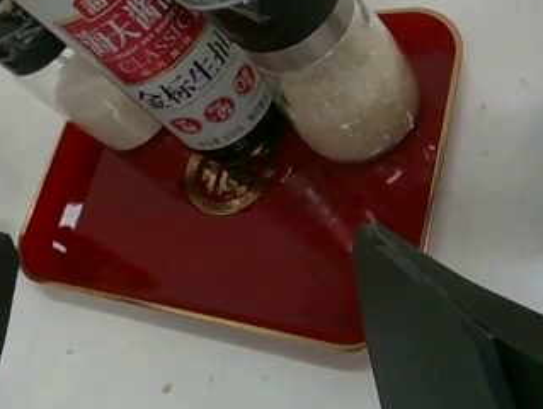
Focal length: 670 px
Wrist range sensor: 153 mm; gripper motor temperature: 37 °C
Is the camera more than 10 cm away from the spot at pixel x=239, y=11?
yes
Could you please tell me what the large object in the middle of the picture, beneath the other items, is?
A red tray
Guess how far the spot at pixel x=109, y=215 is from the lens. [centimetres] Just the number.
38.9
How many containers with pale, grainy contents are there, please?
Two
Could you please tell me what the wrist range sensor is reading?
The wrist range sensor is reading 153 mm.
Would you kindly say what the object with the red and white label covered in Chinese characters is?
A bottle of soy sauce
